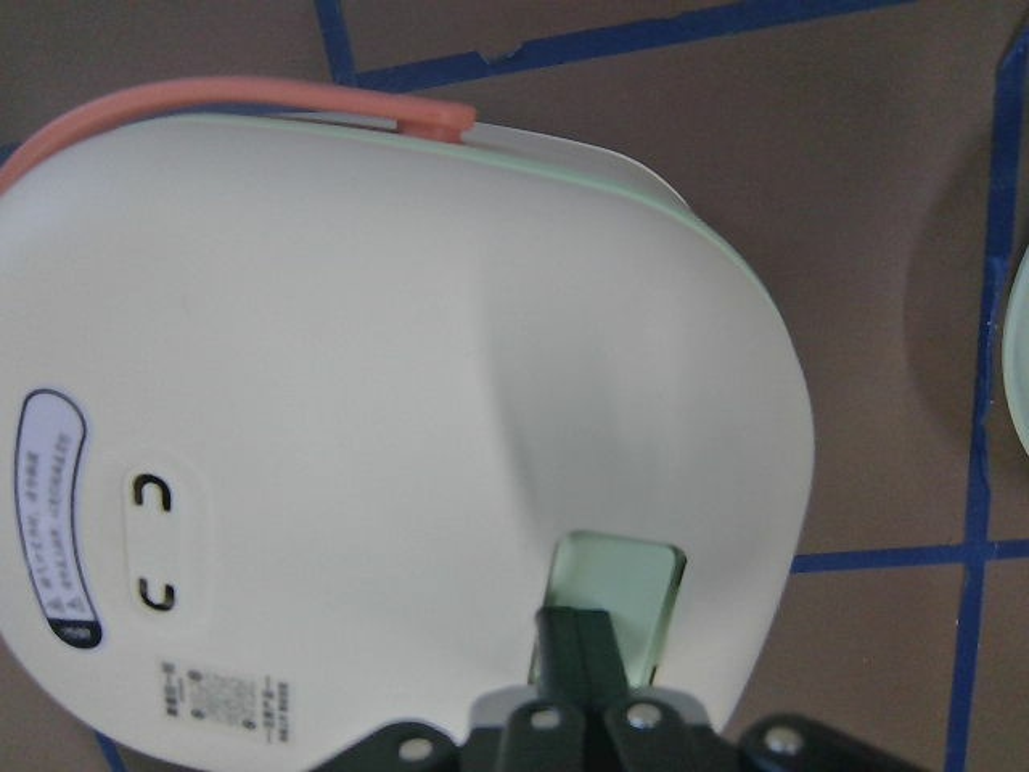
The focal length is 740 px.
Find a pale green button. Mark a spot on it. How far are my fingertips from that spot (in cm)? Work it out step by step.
Where the fingertips would meet: at (574, 660), depth: about 16.0 cm
Pale green button: at (629, 583), depth: about 14.7 cm
Ahead = object depth - fingertip depth = 14.7 - 16.0 = -1.3 cm
Right of the fingertips: about 1.0 cm
Down from the fingertips: about -2.0 cm
Straight-line distance = sqrt(ahead^2 + right^2 + down^2) = sqrt((-1.3)^2 + 1.0^2 + (-2.0)^2) = 2.6 cm
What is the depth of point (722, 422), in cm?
14.1
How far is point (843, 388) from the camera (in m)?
0.32
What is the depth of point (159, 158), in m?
0.14
